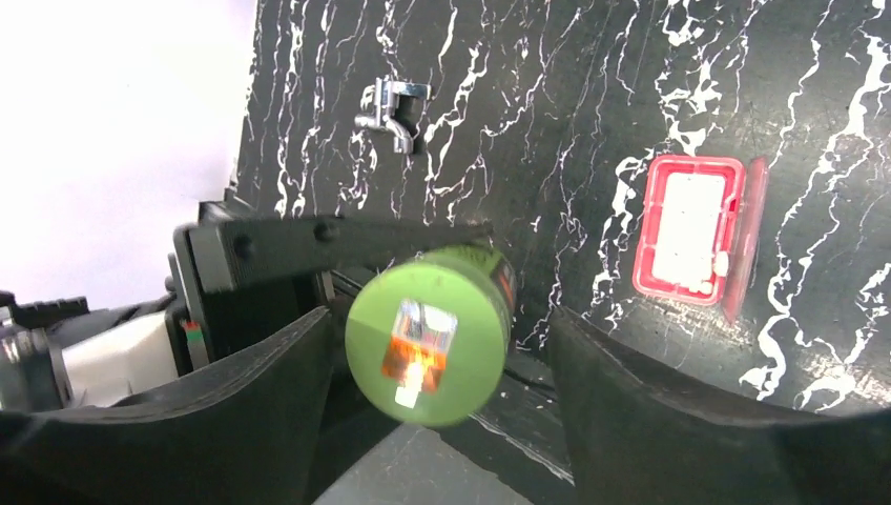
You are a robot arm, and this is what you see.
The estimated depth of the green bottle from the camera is 13.5 centimeters.
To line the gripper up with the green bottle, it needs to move 0.3 centimeters to the left.
